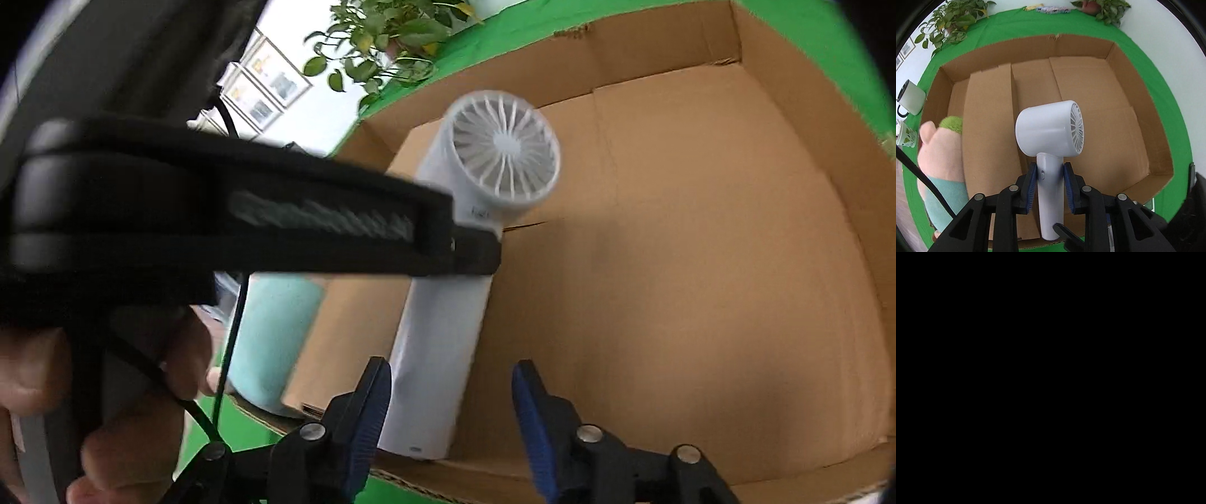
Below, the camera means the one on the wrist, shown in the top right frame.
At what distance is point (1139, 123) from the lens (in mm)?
208

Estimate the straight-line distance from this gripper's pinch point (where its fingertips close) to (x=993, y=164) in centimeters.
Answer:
7.2

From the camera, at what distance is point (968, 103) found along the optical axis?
151mm

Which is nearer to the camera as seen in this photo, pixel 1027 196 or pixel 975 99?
pixel 1027 196

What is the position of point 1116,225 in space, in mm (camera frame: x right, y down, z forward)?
(44, 61, 53)

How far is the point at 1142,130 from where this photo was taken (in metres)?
0.201

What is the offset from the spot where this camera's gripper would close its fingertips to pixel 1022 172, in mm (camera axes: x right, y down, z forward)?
(-35, 11, 6)

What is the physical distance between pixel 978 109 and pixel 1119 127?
26.8 centimetres

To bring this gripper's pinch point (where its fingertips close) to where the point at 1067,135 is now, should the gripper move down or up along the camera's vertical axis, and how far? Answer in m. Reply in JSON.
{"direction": "up", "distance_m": 0.034}

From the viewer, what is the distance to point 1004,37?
1.005 feet

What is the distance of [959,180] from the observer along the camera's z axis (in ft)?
0.392

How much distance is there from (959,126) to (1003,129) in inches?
3.35

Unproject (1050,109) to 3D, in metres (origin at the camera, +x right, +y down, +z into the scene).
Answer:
(0.000, -0.022, 0.103)

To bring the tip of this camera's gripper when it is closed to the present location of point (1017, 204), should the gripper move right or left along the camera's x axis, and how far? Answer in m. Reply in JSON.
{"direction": "left", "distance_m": 0.022}

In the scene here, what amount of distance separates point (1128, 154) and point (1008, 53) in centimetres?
33.8

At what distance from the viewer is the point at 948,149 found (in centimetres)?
11.9

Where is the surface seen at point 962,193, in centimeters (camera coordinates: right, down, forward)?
(-12.2, 8.2, 11.4)

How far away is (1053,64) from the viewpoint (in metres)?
0.254

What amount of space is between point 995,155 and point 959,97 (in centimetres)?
21.4

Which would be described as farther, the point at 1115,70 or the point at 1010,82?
the point at 1115,70

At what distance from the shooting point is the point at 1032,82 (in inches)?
9.42

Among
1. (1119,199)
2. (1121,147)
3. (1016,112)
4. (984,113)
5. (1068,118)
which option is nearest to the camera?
(1119,199)

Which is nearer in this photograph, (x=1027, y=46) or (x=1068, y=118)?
(x=1068, y=118)

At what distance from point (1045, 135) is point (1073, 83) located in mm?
193

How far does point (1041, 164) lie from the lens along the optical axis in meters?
0.110

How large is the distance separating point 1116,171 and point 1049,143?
0.181 metres

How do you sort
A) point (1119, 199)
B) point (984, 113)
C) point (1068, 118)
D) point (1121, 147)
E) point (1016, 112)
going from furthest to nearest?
point (1121, 147) → point (1016, 112) → point (984, 113) → point (1068, 118) → point (1119, 199)
